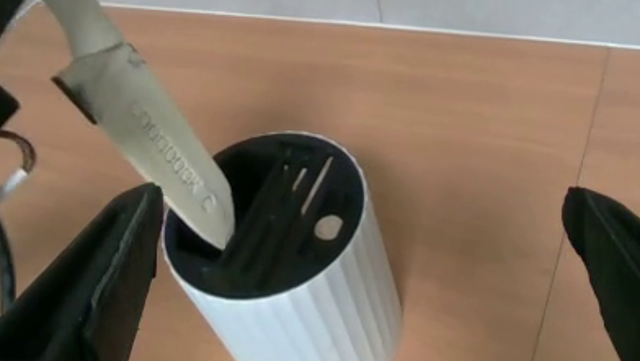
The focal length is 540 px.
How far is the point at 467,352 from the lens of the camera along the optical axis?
1.573ft

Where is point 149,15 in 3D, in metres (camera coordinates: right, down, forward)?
(-0.319, -0.306, 1.018)

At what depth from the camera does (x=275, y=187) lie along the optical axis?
400 mm

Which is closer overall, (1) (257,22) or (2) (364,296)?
(2) (364,296)

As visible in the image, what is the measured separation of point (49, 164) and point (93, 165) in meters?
0.079

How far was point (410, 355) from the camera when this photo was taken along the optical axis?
19.27 inches

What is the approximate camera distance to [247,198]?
0.414m

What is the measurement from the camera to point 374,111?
74.7 centimetres

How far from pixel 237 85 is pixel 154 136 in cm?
52.1

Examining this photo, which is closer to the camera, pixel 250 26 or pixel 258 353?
pixel 258 353

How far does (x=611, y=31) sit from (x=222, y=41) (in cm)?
58.2

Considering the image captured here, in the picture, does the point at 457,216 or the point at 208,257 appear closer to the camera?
the point at 208,257

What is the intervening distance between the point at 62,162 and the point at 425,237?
586 mm

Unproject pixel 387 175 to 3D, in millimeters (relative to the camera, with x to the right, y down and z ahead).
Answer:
(83, -5, 656)

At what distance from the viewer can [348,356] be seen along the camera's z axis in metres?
0.413

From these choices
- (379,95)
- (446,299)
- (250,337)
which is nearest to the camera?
(250,337)

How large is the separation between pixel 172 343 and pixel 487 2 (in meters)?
0.571

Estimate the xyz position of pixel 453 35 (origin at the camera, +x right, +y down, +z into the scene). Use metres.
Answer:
(0.186, -0.202, 0.758)

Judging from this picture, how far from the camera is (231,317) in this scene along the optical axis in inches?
14.06

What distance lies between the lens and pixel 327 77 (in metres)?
0.804

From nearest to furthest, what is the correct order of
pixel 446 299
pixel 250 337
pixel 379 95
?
1. pixel 250 337
2. pixel 446 299
3. pixel 379 95

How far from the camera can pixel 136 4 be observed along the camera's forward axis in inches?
40.92

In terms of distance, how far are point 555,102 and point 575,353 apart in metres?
0.327
